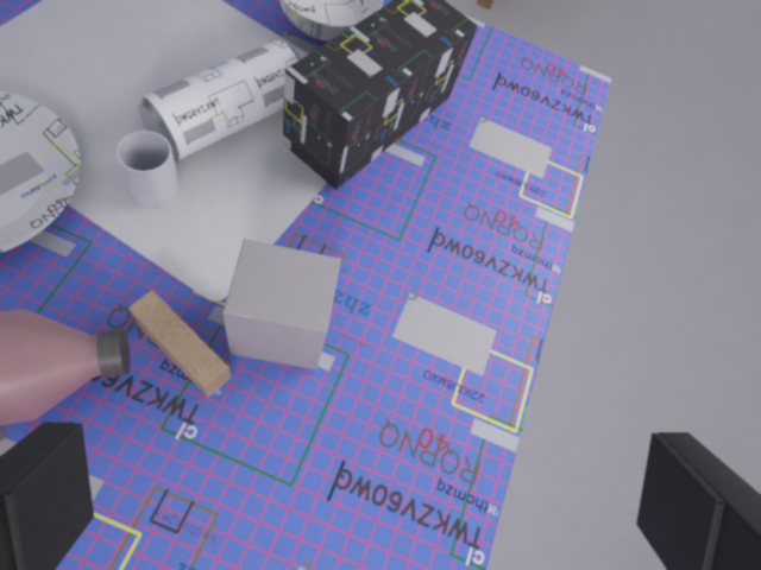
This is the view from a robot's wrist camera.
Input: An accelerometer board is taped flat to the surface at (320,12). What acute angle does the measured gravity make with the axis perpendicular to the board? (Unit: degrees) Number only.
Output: 0
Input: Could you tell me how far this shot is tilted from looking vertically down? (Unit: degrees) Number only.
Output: 27
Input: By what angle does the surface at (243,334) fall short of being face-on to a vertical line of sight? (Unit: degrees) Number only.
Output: 90
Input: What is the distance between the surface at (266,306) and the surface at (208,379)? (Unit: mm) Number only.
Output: 70
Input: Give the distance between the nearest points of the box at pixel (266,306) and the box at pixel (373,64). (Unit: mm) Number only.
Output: 107
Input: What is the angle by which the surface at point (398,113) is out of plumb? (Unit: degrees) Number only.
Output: 0
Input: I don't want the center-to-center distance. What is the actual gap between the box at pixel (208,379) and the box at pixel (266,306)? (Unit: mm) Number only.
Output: 11
